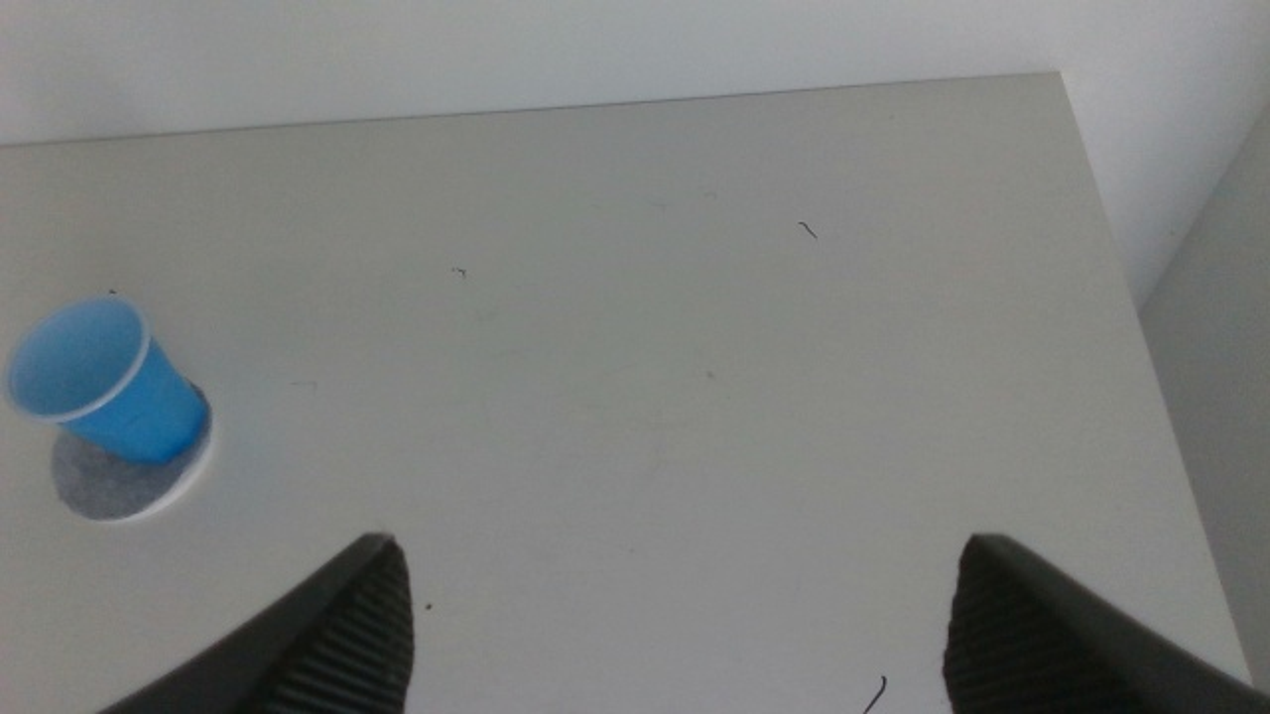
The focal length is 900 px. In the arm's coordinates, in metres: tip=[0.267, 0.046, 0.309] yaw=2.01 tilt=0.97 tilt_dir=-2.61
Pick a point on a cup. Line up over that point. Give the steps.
Cup: at (106, 383)
Where the gripper would land: below the image
Gap right in the image ≈ -0.298 m
Gap up in the image ≈ 0.198 m
Image right, in the arm's axes = (cos(yaw), sin(yaw)) = (cos(2.01), sin(2.01)) = (-0.425, 0.905)
Image up, in the arm's axes = (-sin(yaw), cos(yaw)) = (-0.905, -0.425)
Move = gap right × image right + gap up × image up = -0.298 × (-0.425, 0.905) + 0.198 × (-0.905, -0.425) = (-0.053, -0.354) m
Goal = tip + move = (0.267, 0.046) + (-0.053, -0.354) = (0.214, -0.308) m
Length of the move = √((-0.053)² + (-0.354)²) = 0.358 m
Lined up before the move (within 0.02 m)? 0.358 ≥ 0.02, so no
